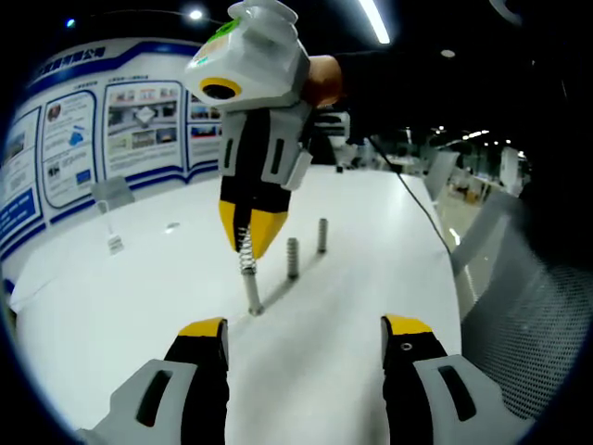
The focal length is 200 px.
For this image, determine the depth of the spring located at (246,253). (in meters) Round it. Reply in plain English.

The camera depth at the spring located at (246,253) is 0.17 metres.

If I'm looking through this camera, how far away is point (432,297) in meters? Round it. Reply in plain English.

From where the picture was taken, point (432,297) is about 0.21 metres away.

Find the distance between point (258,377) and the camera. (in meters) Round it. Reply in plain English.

Along the camera's viewing axis, point (258,377) is 0.13 metres out.

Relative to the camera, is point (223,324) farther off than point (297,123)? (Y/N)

N

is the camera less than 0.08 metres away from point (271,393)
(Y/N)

N

